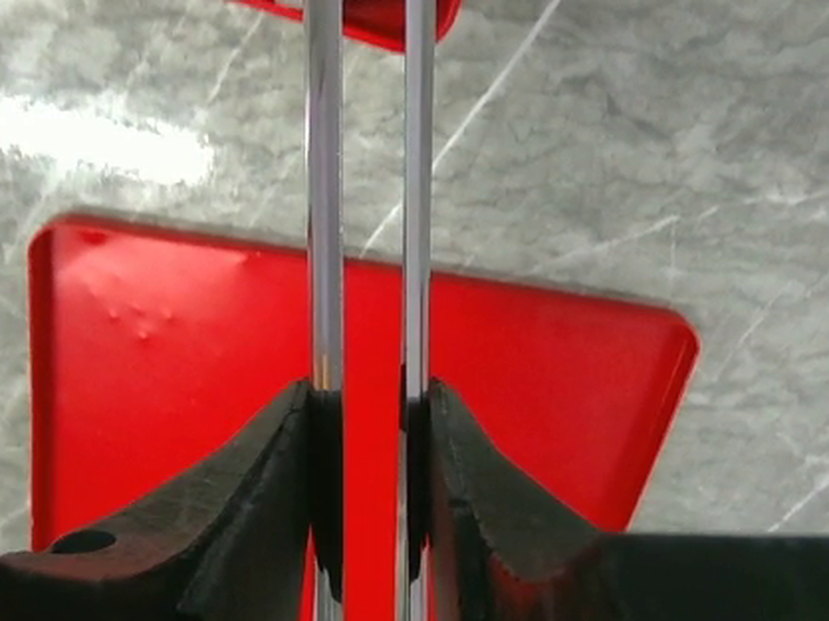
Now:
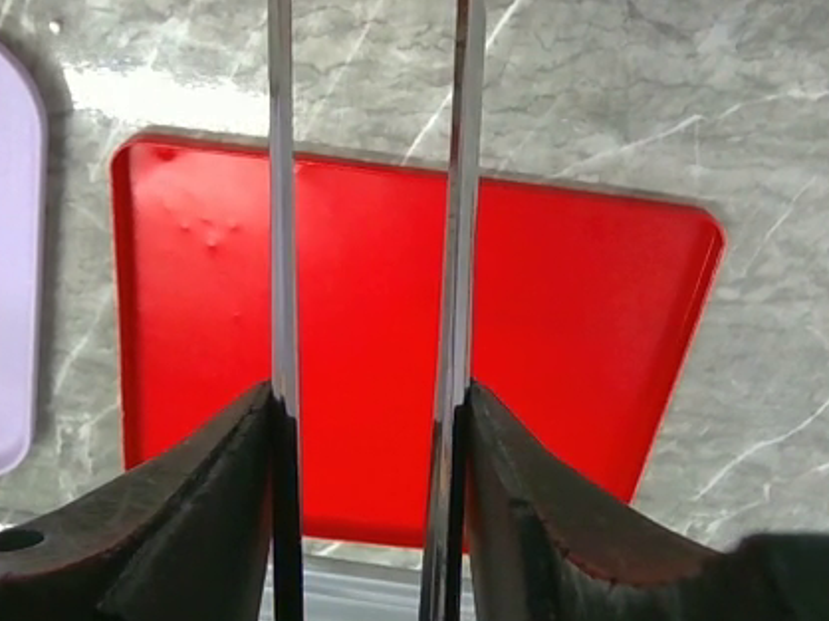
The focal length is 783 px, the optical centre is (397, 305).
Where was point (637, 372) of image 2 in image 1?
[602, 477]
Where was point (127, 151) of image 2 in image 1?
[51, 232]
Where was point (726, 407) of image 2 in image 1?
[692, 514]
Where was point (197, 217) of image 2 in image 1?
[127, 306]
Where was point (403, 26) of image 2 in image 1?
[367, 111]
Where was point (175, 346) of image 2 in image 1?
[96, 445]
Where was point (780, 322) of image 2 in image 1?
[750, 428]
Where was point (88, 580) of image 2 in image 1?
on the gripper
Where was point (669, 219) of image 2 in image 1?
[641, 321]
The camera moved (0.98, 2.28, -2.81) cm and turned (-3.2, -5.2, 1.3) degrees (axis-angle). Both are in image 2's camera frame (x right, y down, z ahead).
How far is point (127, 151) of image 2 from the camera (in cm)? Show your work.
Same point in image 1: (51, 232)
Lens distortion: small
Corrected for the turn = (51, 232) rotated by (3.2, 5.2, -1.3) degrees = (129, 198)
Parallax in y = 198 - 151 = 47 px
Pixels from centre = 198 - 305 = -107 px
Depth = (focal length · move down - pixels from centre · move ahead) / parallax = (783 · 2.28 - (-107) · (-2.81)) / 47 = (1785.24 - 300.67) / 47 = 1484.57 / 47 = 31.6 cm
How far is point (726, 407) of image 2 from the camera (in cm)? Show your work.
Same point in image 1: (692, 514)
Lens distortion: small
Corrected for the turn = (692, 514) rotated by (3.2, 5.2, -1.3) degrees = (776, 467)
Parallax in y = 467 - 407 = 60 px
Pixels from centre = 467 - 305 = 162 px
Depth = (focal length · move down - pixels from centre · move ahead) / parallax = (783 · 2.28 - 162 · (-2.81)) / 60 = (1785.24 - (-455.22)) / 60 = 2240.46 / 60 = 37.3 cm
